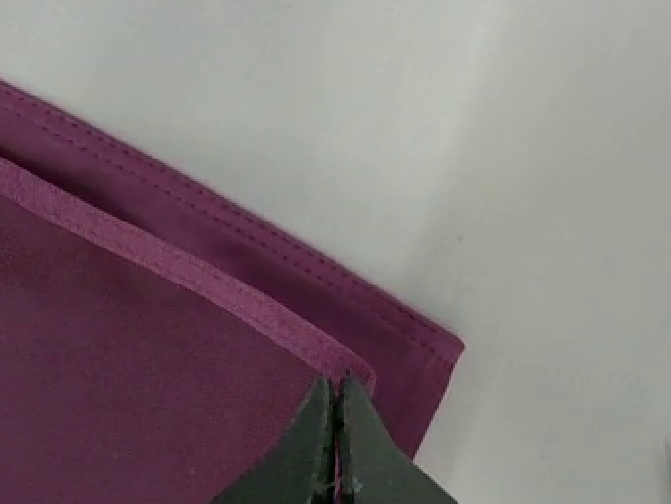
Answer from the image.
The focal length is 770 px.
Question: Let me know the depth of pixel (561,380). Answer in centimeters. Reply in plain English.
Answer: The estimated depth of pixel (561,380) from the camera is 22.0 cm.

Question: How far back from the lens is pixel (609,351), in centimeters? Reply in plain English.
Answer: Along the camera's viewing axis, pixel (609,351) is 22.2 cm out.

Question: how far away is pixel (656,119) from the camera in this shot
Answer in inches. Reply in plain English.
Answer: The estimated depth of pixel (656,119) from the camera is 9.0 in.

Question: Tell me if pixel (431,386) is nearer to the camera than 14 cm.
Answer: No.

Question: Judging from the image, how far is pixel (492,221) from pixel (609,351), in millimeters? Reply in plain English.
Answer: Going straight from pixel (492,221) to pixel (609,351) covers 52 mm.

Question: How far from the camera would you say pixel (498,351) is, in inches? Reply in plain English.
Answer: The camera is separated from pixel (498,351) by 8.5 in.

